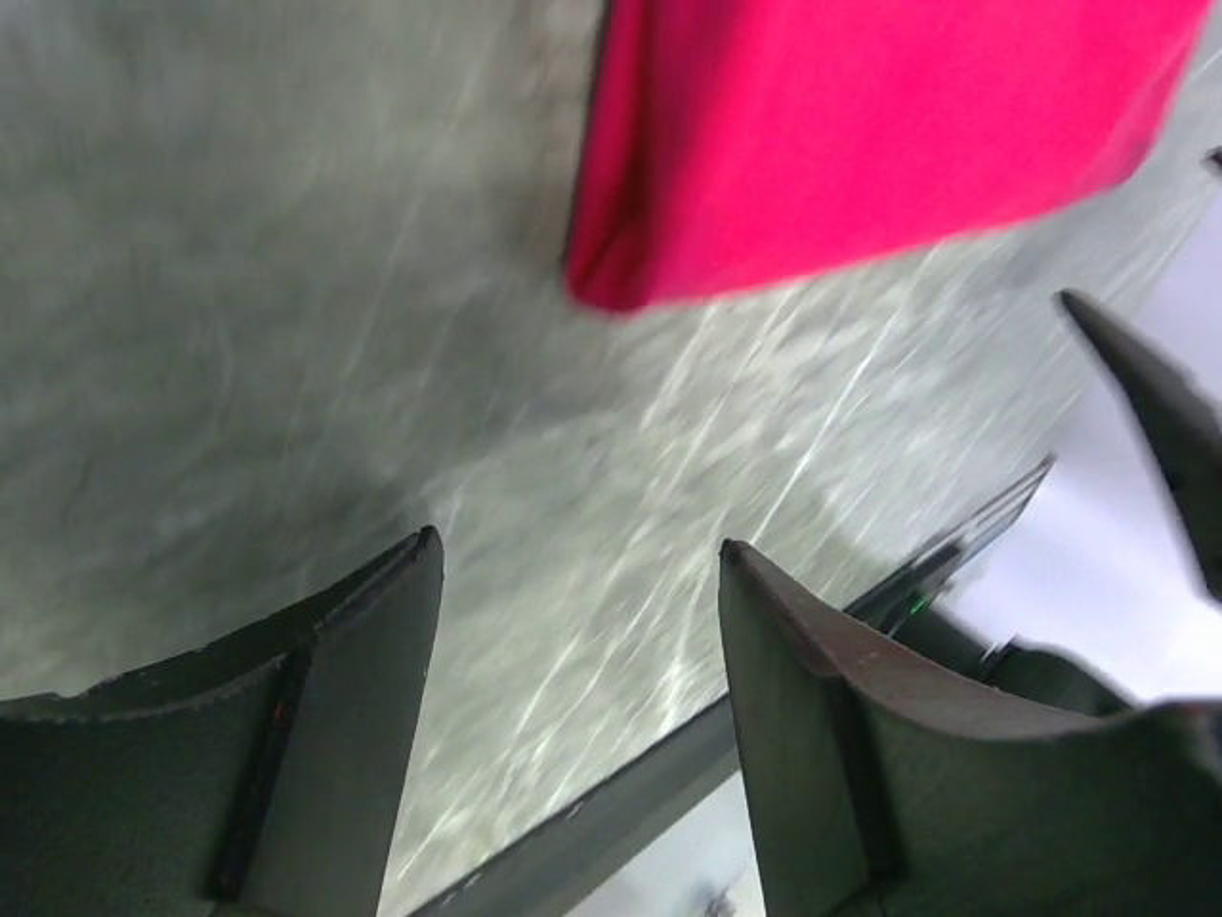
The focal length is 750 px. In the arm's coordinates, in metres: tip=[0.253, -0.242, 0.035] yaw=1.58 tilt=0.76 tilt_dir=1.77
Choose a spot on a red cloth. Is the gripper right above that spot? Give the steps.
Red cloth: pixel (774, 142)
Where the gripper would land: (498, 481)
Error right in the image ≈ 0.053 m
Error up in the image ≈ 0.067 m
Image right, in the arm's axes = (cos(yaw), sin(yaw)) = (cos(1.58), sin(1.58)) = (-0.009, 1.000)
Image up, in the arm's axes = (-sin(yaw), cos(yaw)) = (-1.000, -0.009)
Move = error right · image right + error up · image up = 0.053 · (-0.009, 1.000) + 0.067 · (-1.000, -0.009) = (-0.067, 0.052) m
Target = tip + move = (0.253, -0.242) + (-0.067, 0.052) = (0.186, -0.190) m
Length of the move = √((-0.067)² + 0.052²) = 0.085 m
Lined up (within 0.02 m)? 0.085 ≥ 0.02, so no
